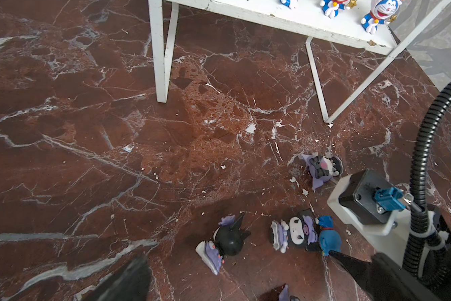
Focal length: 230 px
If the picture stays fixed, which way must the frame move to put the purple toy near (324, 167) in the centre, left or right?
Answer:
right
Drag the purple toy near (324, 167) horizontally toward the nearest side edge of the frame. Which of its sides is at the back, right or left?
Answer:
left
